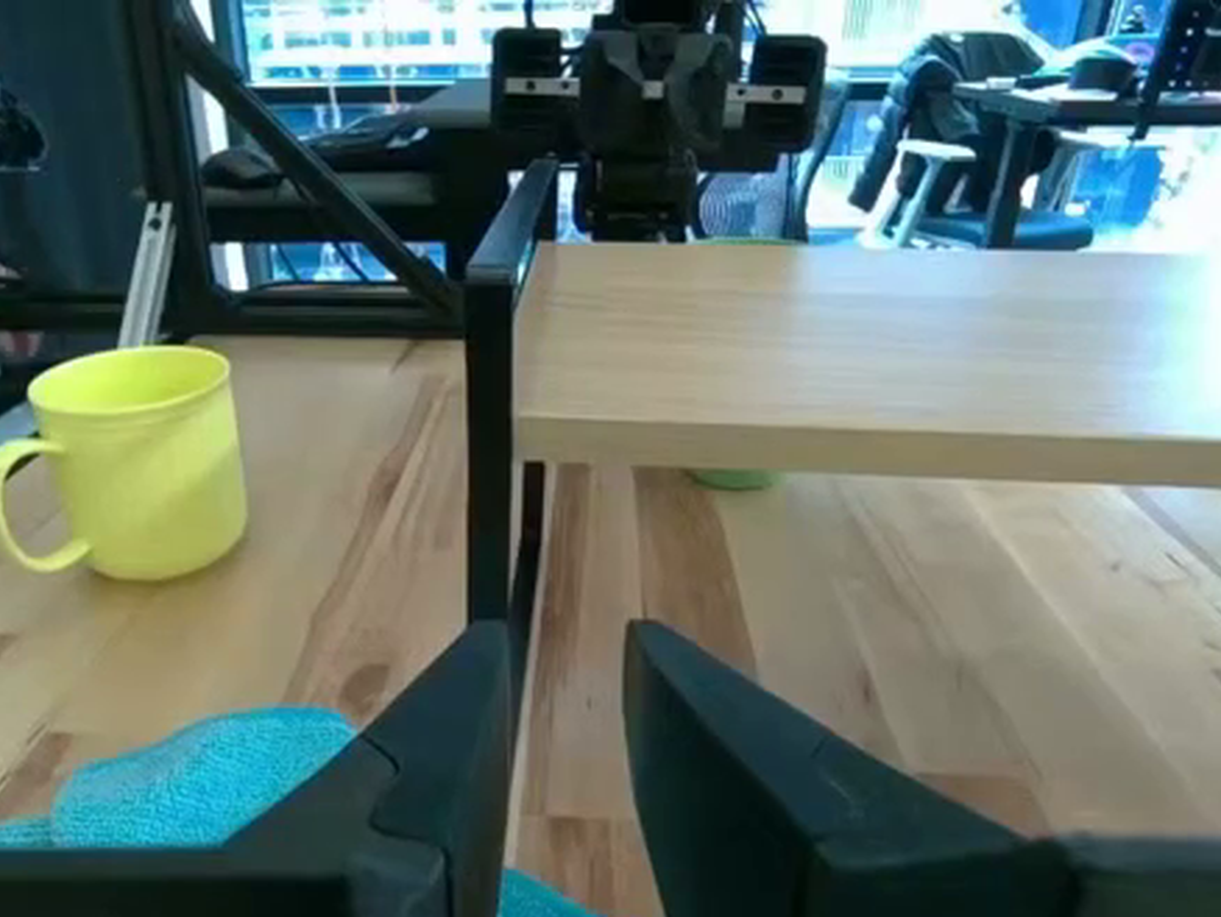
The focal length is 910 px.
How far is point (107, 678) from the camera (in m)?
0.360
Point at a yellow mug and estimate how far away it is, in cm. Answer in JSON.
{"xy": [135, 416], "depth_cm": 36.9}
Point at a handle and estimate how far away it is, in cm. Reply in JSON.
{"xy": [23, 447], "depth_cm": 36.6}
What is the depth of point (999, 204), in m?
2.721
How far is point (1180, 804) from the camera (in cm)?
29.6
